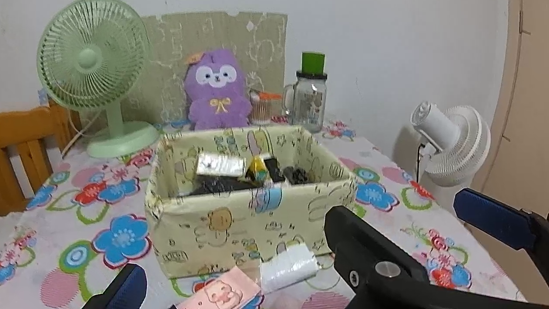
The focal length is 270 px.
<question>Which of the cartoon animal and the white pack is the camera farther from?</question>
<answer>cartoon animal</answer>
<question>is the white pack over 1 centimetre wide
Return a boolean.</question>
<answer>True</answer>
<question>How long is the white pack please in centimetres?</question>
<answer>5.7</answer>
